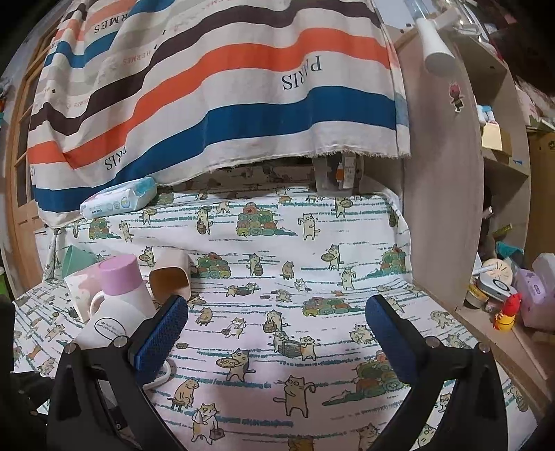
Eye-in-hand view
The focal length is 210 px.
[request] Is point column 237, row 314 out past 60 cm from the camera? Answer yes or no.
[reply] No.
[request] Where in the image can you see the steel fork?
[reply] I can't spot any steel fork.
[request] Give the pixel coordinates of a tan cup.
[reply] column 170, row 278
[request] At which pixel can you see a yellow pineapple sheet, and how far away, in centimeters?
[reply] I can't see the yellow pineapple sheet here.
[request] How distant is point column 432, row 297 from point column 281, row 296 (centimeters)?
[reply] They're about 27.2 cm apart.
